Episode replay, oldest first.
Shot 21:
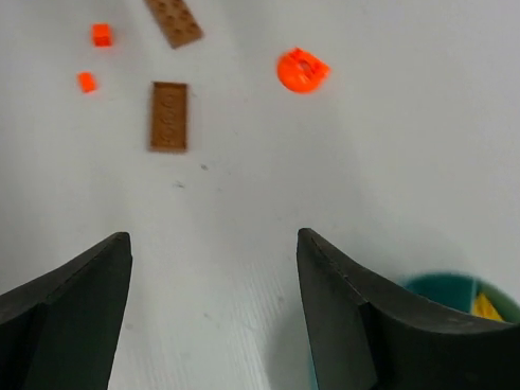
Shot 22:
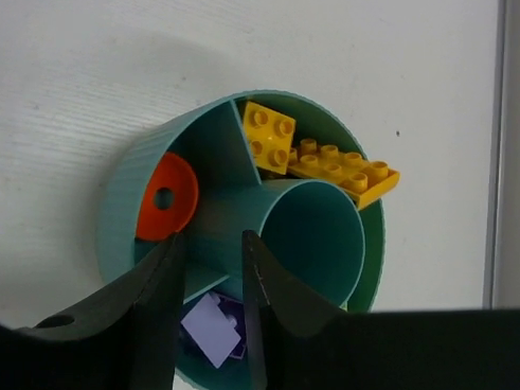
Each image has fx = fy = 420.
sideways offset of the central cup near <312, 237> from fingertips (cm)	5 right
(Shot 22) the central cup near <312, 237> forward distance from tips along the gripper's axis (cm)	4
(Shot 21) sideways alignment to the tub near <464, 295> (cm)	17 right
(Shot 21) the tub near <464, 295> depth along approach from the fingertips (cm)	4
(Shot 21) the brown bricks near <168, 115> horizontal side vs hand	left
